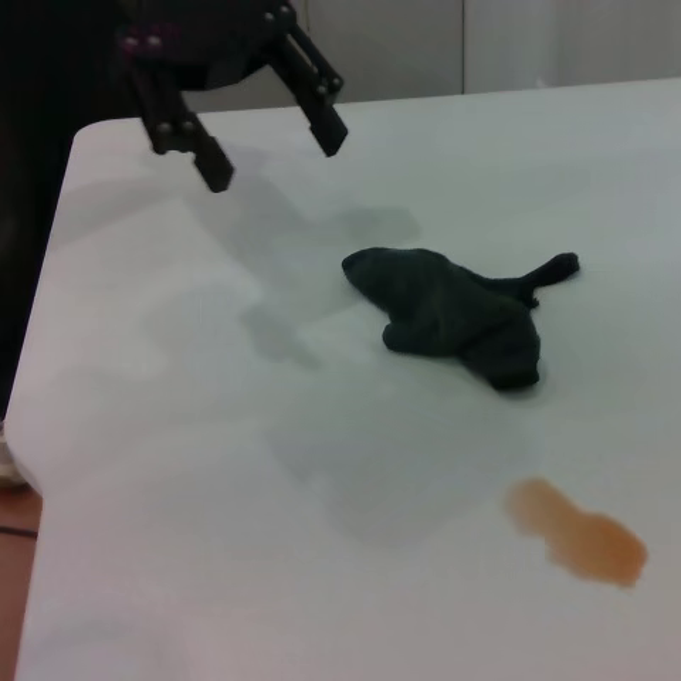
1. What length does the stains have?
Approximately 0.066 m
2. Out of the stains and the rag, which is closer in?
The stains
